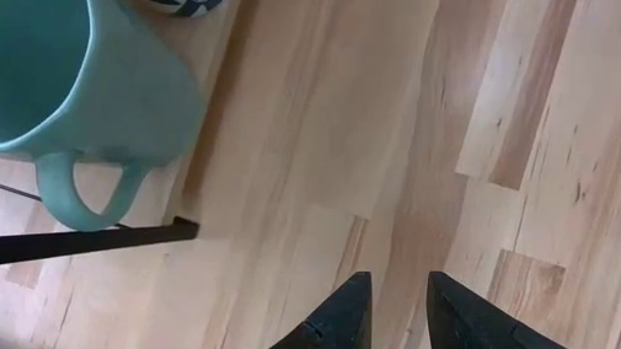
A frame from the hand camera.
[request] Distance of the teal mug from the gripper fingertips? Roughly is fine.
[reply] roughly 14 centimeters
